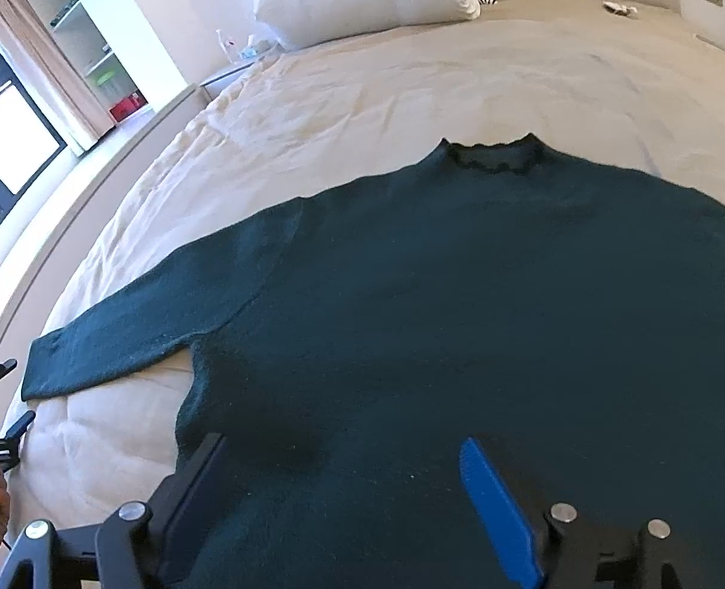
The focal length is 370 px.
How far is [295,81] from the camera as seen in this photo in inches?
28.80

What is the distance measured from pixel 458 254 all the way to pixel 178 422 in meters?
0.243

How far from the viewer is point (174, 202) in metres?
0.492

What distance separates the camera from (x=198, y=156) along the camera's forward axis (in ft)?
1.946

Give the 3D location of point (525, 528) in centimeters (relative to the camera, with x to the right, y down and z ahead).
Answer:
(3.5, 4.7, 6.0)

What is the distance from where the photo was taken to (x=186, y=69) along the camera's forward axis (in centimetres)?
152.2

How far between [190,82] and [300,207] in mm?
1817

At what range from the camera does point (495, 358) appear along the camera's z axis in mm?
211

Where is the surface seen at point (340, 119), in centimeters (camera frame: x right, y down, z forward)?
(-3.0, -26.1, 50.3)

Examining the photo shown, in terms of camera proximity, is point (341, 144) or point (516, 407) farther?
point (341, 144)

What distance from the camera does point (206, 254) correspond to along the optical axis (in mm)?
355

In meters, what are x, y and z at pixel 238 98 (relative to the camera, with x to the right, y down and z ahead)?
(-0.299, -0.497, 0.788)

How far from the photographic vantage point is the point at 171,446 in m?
0.235

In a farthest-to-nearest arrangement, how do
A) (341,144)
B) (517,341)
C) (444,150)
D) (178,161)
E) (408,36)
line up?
(408,36) → (178,161) → (341,144) → (444,150) → (517,341)

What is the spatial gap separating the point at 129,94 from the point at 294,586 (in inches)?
97.39

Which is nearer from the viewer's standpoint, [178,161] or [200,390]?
[200,390]

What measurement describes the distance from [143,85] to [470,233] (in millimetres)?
2151

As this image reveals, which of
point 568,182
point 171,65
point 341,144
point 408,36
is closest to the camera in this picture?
point 568,182

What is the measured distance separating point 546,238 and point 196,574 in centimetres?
34.0

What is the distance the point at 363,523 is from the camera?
17.1 cm

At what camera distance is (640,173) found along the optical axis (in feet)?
0.875

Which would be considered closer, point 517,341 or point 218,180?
point 517,341

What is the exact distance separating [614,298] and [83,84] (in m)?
2.585
